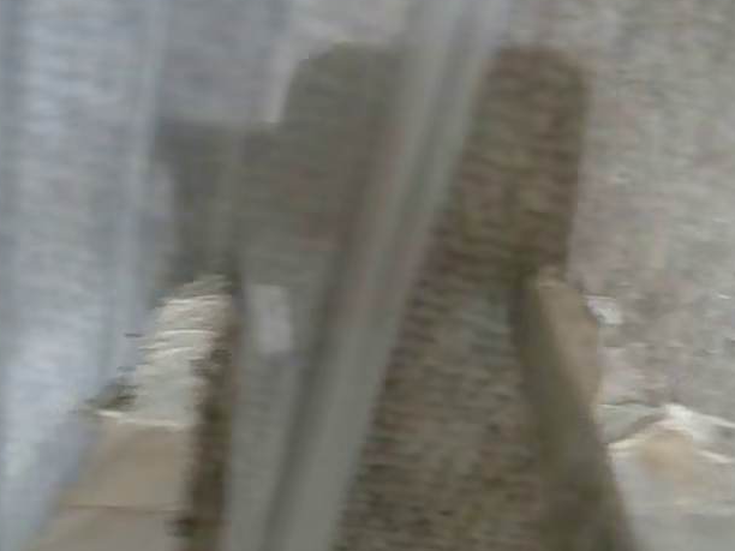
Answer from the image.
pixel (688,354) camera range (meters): 0.135
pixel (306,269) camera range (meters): 0.131
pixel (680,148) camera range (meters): 0.119
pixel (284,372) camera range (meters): 0.136
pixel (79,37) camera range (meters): 0.114
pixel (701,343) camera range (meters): 0.134
